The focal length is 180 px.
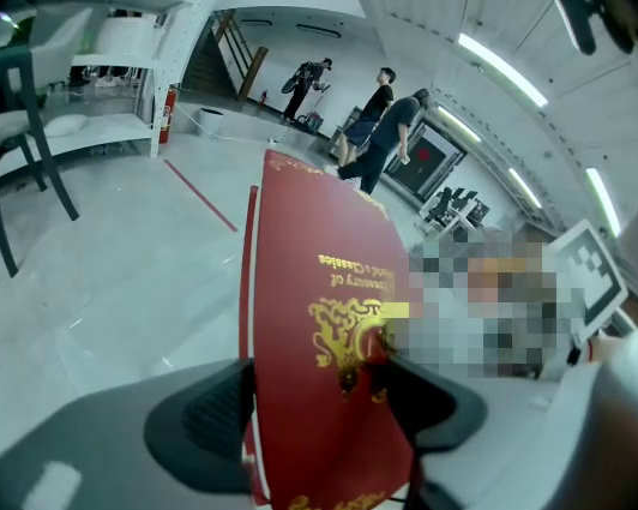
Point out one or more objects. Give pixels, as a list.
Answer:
- book (320,323)
- dark chair (31,99)

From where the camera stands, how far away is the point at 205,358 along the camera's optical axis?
1.318ft

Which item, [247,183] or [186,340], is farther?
[247,183]

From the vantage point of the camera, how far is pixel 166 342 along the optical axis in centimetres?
37.1

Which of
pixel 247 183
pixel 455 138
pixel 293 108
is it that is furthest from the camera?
pixel 455 138

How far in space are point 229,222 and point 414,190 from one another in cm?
665.0

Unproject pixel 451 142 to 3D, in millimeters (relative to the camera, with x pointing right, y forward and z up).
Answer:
(4148, 4518, 3646)

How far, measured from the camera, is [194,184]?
0.908 meters

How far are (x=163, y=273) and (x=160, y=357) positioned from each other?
28.3cm

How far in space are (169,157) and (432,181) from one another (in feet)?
22.354

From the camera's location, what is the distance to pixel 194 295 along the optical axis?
0.507 m

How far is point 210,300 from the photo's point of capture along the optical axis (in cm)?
52.0

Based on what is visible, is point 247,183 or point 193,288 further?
point 247,183

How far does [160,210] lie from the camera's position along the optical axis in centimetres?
66.1

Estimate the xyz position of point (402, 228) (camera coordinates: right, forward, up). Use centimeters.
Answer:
(123.4, 255.4, 40.3)

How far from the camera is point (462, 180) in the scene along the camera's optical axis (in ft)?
15.142

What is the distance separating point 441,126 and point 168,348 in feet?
22.183

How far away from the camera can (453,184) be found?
15.770 feet
